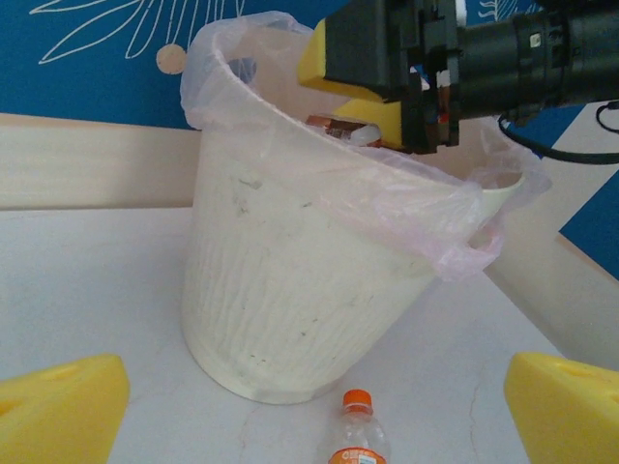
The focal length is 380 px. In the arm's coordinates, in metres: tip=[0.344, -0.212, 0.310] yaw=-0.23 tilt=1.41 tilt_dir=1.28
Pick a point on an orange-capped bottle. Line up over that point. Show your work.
Orange-capped bottle: at (356, 440)
Going straight down, the gripper lands: below the picture
Offset right in the picture ≈ 0.127 m
Offset up in the picture ≈ 0.112 m
Picture right, in the arm's axes = (cos(yaw), sin(yaw)) = (cos(-0.23), sin(-0.23)) = (0.974, -0.228)
Picture up, in the arm's axes = (-sin(yaw), cos(yaw)) = (0.228, 0.974)
Move = offset right × picture right + offset up × picture up = 0.127 × (0.974, -0.228) + 0.112 × (0.228, 0.974) = (0.149, 0.080) m
Target = tip + move = (0.344, -0.212) + (0.149, 0.080) = (0.493, -0.132) m
Length of the move = √(0.149² + 0.080²) = 0.169 m
Lined up to begin with (within 0.02 m)? 0.169 ≥ 0.02, so no
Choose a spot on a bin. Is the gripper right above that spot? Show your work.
Bin: at (291, 290)
Going straight down, the gripper lands: below the picture
Offset right in the picture ≈ 0.022 m
Offset up in the picture ≈ 0.141 m
Picture right, in the arm's axes = (cos(yaw), sin(yaw)) = (cos(-0.23), sin(-0.23)) = (0.974, -0.228)
Picture up, in the arm's axes = (-sin(yaw), cos(yaw)) = (0.228, 0.974)
Move = offset right × picture right + offset up × picture up = 0.022 × (0.974, -0.228) + 0.141 × (0.228, 0.974) = (0.054, 0.132) m
Target = tip + move = (0.344, -0.212) + (0.054, 0.132) = (0.398, -0.080) m
Length of the move = √(0.054² + 0.132²) = 0.143 m
Lined up (within 0.02 m)? 0.143 ≥ 0.02, so no
